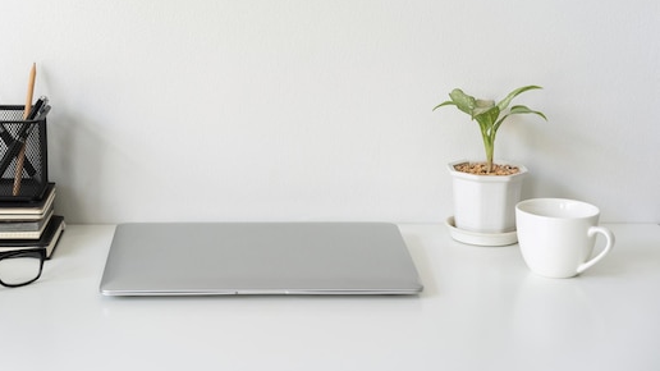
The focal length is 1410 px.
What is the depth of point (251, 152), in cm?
162.7
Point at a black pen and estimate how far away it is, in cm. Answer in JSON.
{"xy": [17, 142], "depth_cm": 153.8}
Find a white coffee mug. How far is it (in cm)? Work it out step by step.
Position in the image: (559, 236)
Edges: (516, 223), (610, 250)
Apparent size = √((610 - 516)² + (250 - 223)²) = 98 px
Physical size ≈ 10.2 cm
Depth = focal length × physical size / apparent size = 1410 × 10.2 / 98 = 146.8 cm
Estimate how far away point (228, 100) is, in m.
1.617
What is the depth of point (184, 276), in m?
1.453
